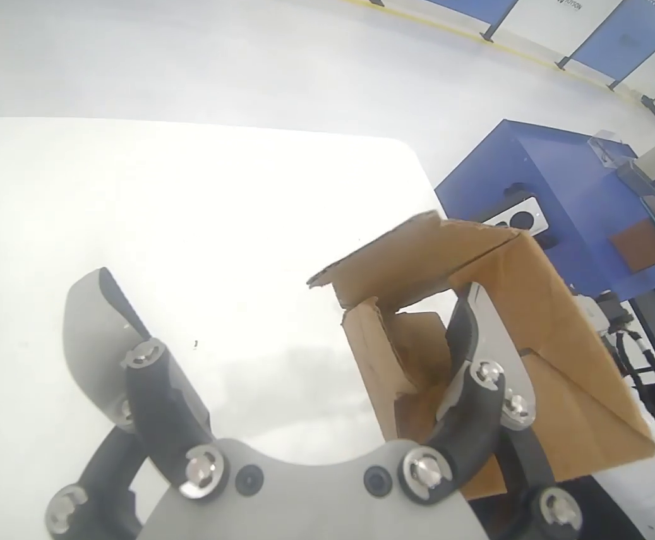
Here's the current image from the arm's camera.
<question>What's the depth to the spot at pixel <561, 127> (cm)? Roughly is fine.</question>
<answer>291 cm</answer>
<question>Is distance camera to the spot at pixel <177, 240> smaller than 91 cm?</question>
<answer>yes</answer>
<question>How far is the spot at pixel <194, 77> to the spot at pixel <281, 148> (cm)? Roughly is fine.</question>
<answer>146 cm</answer>
<question>Give me the depth of the spot at pixel <281, 148>. In cm, please. Roughly is fine.</question>
<answer>57 cm</answer>
